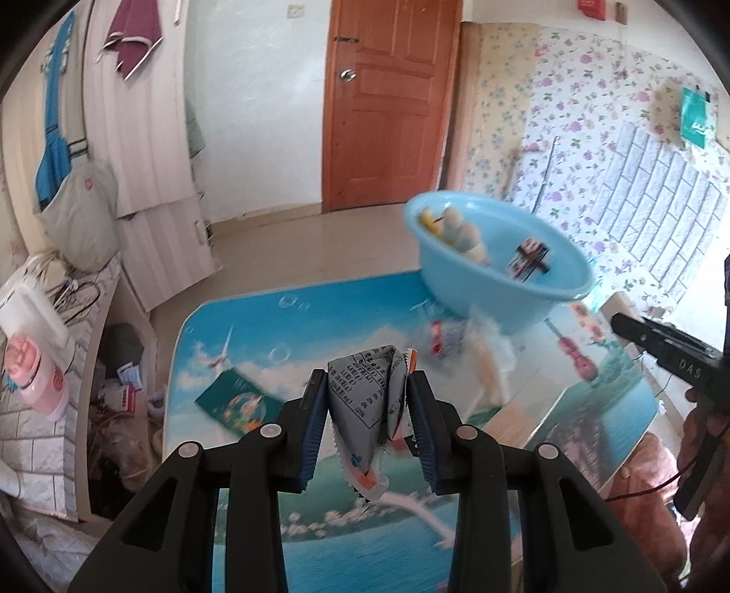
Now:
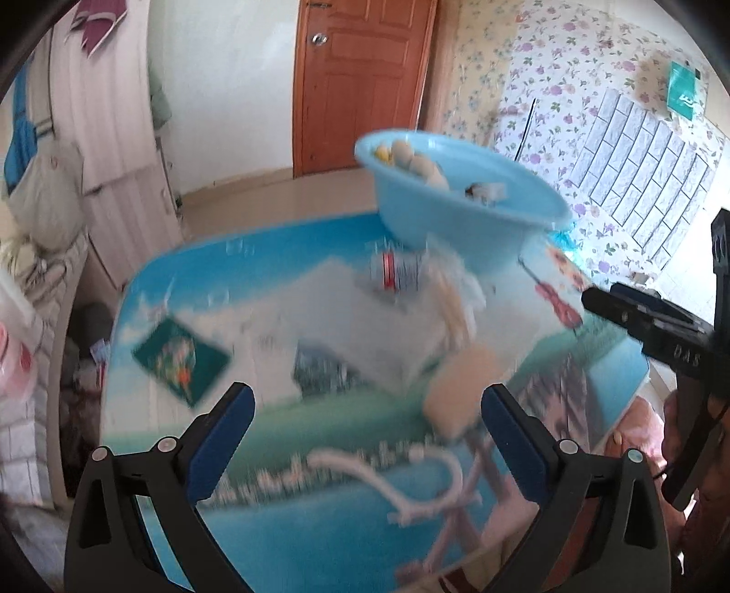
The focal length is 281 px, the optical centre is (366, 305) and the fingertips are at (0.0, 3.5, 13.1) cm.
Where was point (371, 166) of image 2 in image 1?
[416, 234]
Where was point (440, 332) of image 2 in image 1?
[478, 393]
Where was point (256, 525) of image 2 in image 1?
[323, 554]
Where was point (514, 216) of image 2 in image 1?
[545, 292]
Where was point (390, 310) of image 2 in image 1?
[437, 374]
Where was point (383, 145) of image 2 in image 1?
[428, 209]
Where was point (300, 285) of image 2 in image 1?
[355, 347]
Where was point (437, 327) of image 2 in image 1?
[475, 389]
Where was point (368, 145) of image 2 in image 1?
[413, 208]
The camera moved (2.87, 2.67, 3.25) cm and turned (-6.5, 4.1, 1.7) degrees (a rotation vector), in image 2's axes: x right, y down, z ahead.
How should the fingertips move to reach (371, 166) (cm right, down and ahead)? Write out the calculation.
Match in image 1: (416, 234)
Lens distortion: too large to triangulate
Depth: about 21.9 cm
Right of the camera: about 0.4 cm
Down from the camera: about -11.9 cm
From the fingertips = (right, down, depth) - fingertips = (0.4, -11.9, 21.9) - (0.0, 3.5, 13.1) = (0.4, -15.4, 8.8) cm
Is that point where the fingertips would close? no
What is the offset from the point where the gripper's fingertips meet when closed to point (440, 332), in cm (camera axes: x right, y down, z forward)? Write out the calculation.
Match in image 1: (478, 393)
Lens distortion: too large to triangulate
Depth: about 18.5 cm
Right of the camera = (x - centre x) * depth / focal length = (440 - 366) * 18.5 / 281 = 4.9 cm
Down from the camera = (y - centre y) * depth / focal length = (332 - 305) * 18.5 / 281 = 1.8 cm
From the fingertips = (right, down, depth) - fingertips = (4.9, 1.8, 18.5) - (0.0, 3.5, 13.1) = (4.9, -1.7, 5.4) cm
Is that point where the fingertips would close? no
